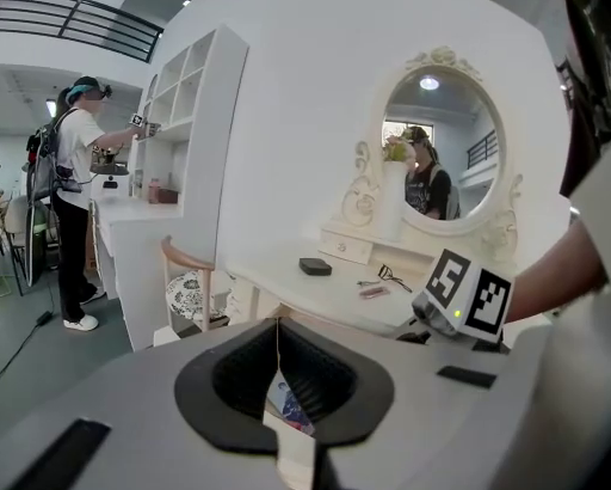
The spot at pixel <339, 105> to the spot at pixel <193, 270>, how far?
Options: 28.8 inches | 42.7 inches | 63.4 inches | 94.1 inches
42.7 inches
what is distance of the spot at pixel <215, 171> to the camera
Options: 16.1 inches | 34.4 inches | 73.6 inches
34.4 inches
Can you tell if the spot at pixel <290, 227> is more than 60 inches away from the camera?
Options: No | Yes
No
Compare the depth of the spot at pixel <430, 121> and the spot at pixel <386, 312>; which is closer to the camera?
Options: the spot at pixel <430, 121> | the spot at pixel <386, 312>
the spot at pixel <386, 312>
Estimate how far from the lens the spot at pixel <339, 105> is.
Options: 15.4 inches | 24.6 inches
24.6 inches
